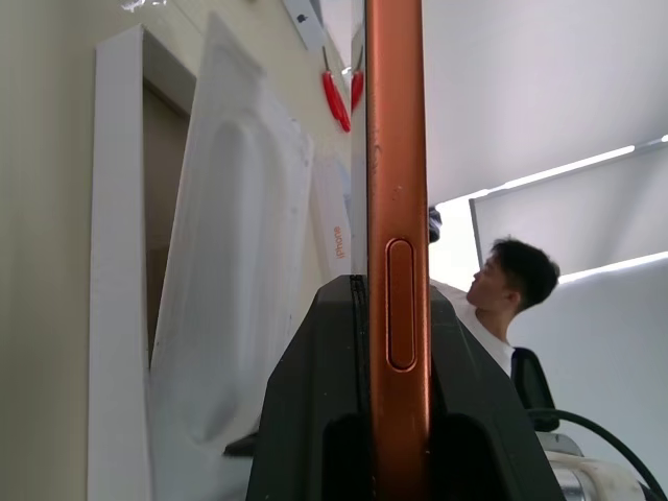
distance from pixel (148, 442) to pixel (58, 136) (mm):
100
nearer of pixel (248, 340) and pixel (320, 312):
pixel (320, 312)
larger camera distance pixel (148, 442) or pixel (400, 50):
pixel (148, 442)
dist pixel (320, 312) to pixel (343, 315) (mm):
4
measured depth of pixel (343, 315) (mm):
74
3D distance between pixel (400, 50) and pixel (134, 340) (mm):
110
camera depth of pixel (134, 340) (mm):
125
